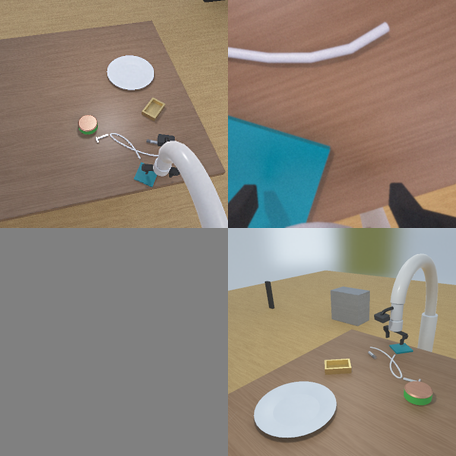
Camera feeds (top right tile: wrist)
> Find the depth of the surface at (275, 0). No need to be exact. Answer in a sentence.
From the viewpoint of this photo, the surface at (275, 0) is 12 cm away.
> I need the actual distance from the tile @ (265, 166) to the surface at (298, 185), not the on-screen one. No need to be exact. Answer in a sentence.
In the real scene, the tile @ (265, 166) and the surface at (298, 185) are separated by 3 cm, point to point.
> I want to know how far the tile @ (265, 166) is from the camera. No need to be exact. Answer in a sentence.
Seen from the camera, the tile @ (265, 166) lies at a depth of 13 cm.
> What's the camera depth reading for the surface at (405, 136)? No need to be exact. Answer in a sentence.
Looking through the camera, the surface at (405, 136) is about 14 cm away.
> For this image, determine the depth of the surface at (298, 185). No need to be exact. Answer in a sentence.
The range from the camera to the surface at (298, 185) is 14 cm.
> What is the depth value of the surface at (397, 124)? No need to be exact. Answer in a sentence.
The camera depth at the surface at (397, 124) is 14 cm.
